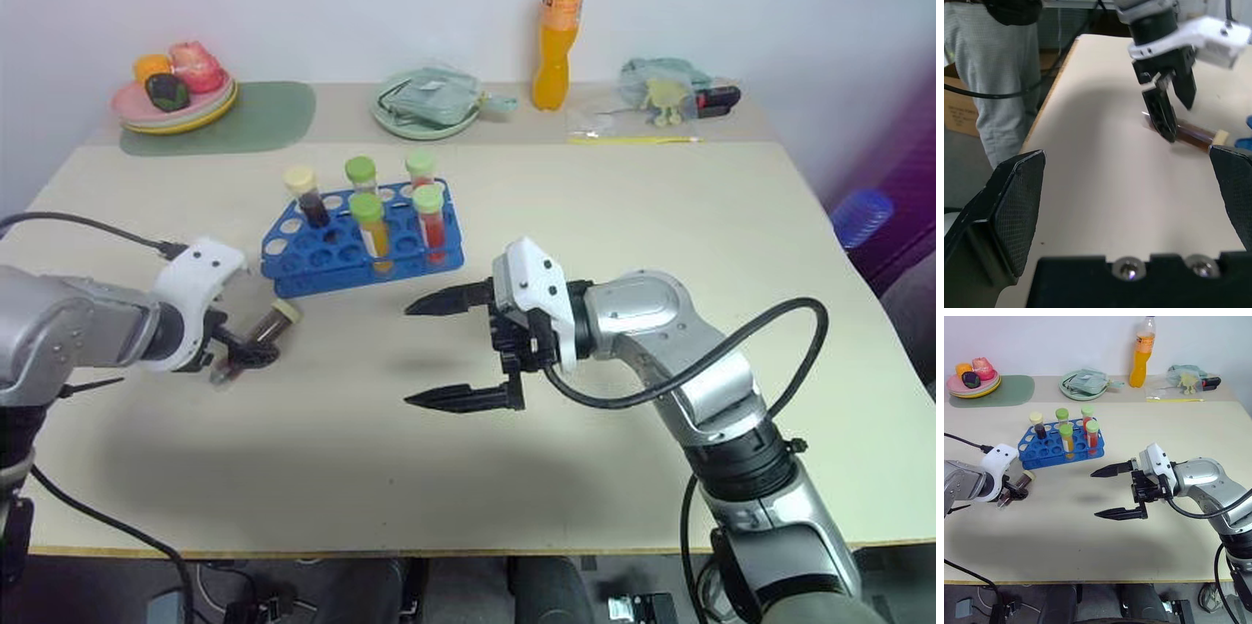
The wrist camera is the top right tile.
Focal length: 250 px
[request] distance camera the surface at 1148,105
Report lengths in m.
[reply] Somewhere near 0.275 m.
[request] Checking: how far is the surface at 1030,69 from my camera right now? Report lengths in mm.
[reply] About 836 mm from the camera.
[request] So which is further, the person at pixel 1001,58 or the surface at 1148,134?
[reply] The person at pixel 1001,58 is the farther one.
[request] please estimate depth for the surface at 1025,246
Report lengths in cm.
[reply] It's 7.7 cm away.
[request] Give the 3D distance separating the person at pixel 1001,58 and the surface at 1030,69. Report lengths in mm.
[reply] Somewhere around 155 mm.
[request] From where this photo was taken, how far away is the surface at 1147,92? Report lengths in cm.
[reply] Somewhere near 26.7 cm.
